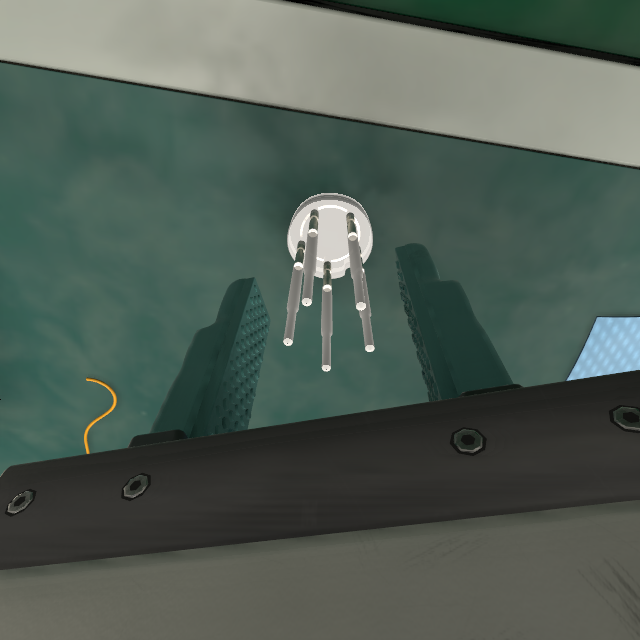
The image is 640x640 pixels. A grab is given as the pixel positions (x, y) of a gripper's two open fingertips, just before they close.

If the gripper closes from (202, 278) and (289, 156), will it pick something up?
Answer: No

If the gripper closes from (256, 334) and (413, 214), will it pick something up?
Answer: Yes

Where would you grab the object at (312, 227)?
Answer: [[258, 283], [389, 282]]

